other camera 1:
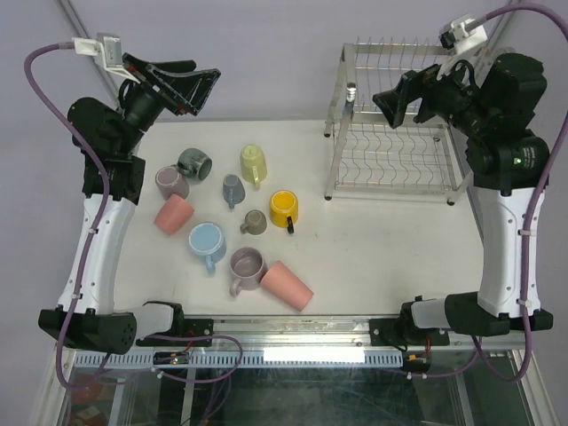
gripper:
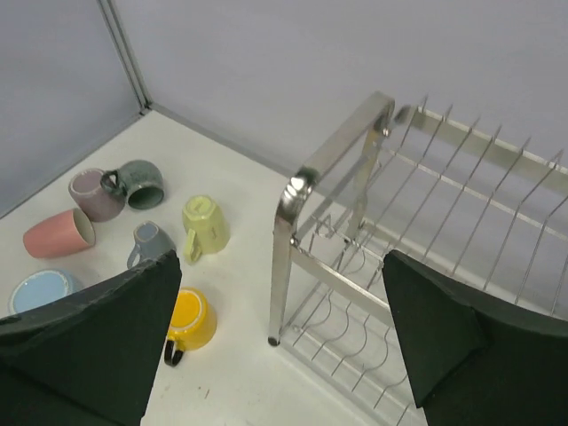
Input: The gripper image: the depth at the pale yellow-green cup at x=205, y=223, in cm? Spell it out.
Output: sixty-four centimetres
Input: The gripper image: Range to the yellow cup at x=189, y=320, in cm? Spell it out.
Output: fifty-five centimetres
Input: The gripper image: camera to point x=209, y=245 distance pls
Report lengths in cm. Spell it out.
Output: sixty-nine centimetres
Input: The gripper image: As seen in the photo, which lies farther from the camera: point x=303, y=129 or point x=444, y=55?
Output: point x=303, y=129
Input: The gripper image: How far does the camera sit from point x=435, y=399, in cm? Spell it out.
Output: ten centimetres
